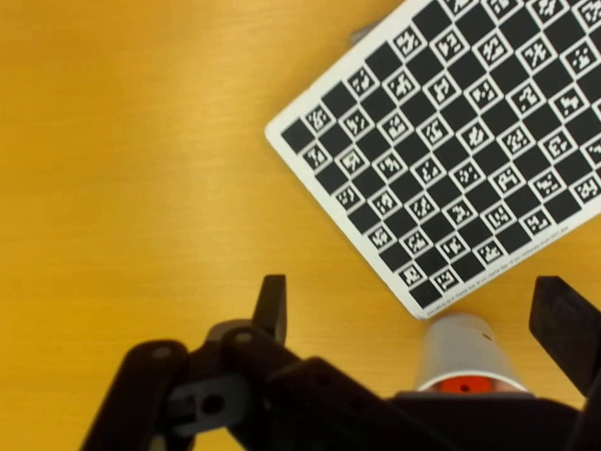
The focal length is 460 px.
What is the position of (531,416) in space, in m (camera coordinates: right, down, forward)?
(0.046, 0.038, 0.088)

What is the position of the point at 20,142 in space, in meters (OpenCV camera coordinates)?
(-0.254, -0.075, 0.433)

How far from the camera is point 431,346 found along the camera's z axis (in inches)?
13.08

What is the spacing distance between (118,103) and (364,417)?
384mm

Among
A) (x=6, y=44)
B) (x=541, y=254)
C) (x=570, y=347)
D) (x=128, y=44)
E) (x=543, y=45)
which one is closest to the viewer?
(x=570, y=347)

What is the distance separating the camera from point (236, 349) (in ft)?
0.363

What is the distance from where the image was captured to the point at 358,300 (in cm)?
39.3

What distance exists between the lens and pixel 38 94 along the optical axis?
415 mm

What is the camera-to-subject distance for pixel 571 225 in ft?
1.075

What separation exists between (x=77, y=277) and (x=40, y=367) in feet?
0.416

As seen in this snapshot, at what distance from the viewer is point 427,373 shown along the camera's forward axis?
29.2 centimetres

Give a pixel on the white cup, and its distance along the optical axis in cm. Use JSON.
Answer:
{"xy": [462, 351], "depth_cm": 29.9}

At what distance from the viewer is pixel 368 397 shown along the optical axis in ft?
0.284

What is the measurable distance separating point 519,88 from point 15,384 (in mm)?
575

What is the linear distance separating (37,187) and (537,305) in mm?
439

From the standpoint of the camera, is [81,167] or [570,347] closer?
[570,347]

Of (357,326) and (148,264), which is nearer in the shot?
(357,326)

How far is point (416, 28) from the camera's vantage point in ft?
1.010
